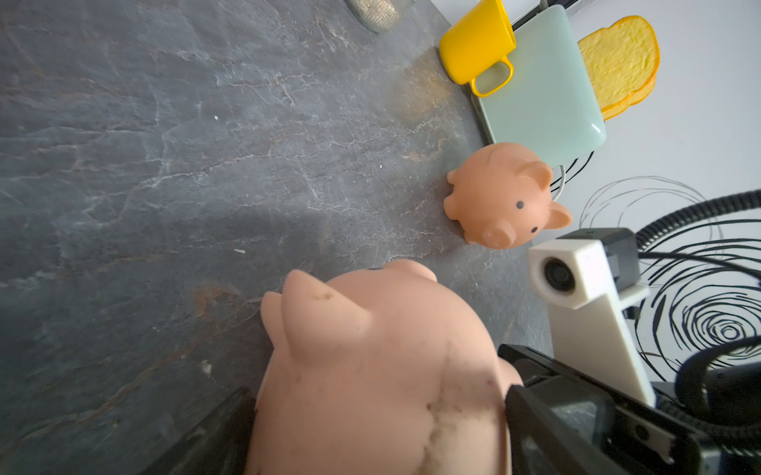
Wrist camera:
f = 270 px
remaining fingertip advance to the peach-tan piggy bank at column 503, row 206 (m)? 0.189
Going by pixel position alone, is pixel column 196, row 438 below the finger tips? yes
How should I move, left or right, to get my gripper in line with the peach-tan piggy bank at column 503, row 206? right
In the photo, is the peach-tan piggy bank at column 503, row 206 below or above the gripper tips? above
